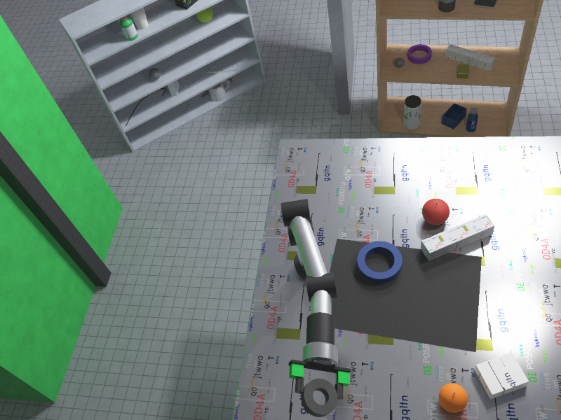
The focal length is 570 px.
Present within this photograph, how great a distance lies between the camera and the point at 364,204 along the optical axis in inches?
63.43

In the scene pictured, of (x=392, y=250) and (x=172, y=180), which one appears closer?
(x=392, y=250)

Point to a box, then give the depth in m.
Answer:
(501, 375), 1.250 m

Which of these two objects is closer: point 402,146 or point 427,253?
point 427,253

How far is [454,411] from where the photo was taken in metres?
1.218

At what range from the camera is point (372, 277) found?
1.444 metres

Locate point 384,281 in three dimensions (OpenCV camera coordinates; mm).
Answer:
(264, 180, 1448)

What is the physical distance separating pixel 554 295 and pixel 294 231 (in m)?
0.655

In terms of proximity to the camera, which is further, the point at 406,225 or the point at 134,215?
the point at 134,215

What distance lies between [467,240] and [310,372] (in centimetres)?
52.4

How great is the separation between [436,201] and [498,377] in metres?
0.461

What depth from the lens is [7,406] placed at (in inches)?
85.11

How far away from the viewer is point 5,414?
7.035 feet

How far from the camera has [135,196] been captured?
2.685m

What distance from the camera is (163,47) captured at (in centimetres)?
263.1

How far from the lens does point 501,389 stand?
1.233 m

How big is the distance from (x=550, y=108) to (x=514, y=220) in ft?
4.464

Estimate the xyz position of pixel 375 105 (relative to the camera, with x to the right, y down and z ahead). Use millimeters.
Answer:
(465, -513, 2796)
